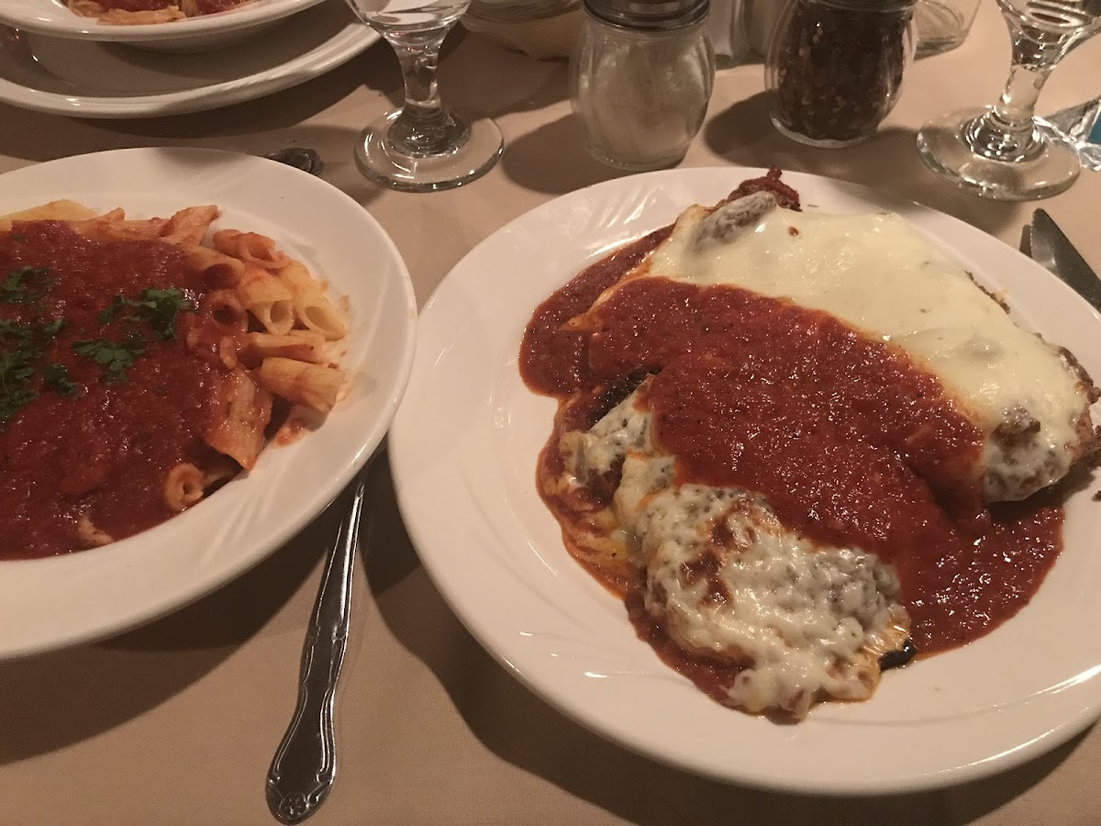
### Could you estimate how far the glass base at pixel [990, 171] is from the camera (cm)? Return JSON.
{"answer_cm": 55.4}

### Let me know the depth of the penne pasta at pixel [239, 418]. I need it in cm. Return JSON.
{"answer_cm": 39.2}

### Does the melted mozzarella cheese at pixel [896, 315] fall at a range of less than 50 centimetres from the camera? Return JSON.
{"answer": true}

